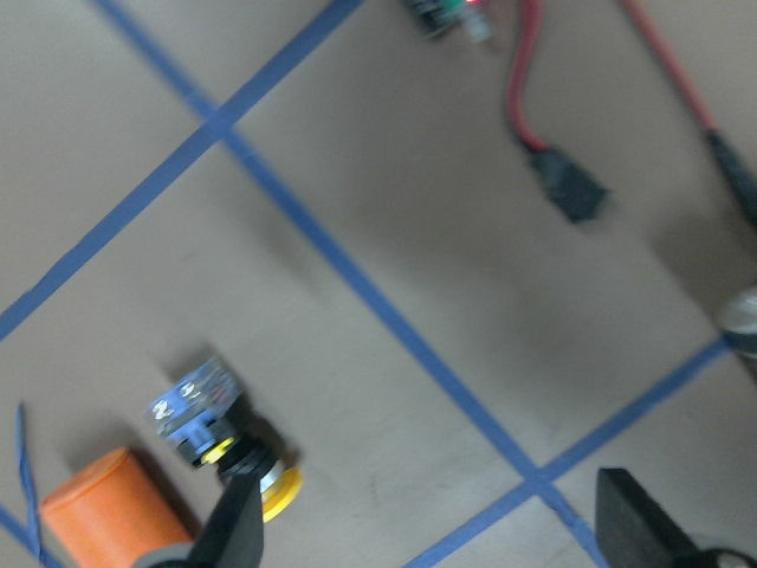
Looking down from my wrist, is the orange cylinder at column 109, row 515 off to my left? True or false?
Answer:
true
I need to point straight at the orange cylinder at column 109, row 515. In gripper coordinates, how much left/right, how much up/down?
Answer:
14.0 cm left, 6.0 cm down
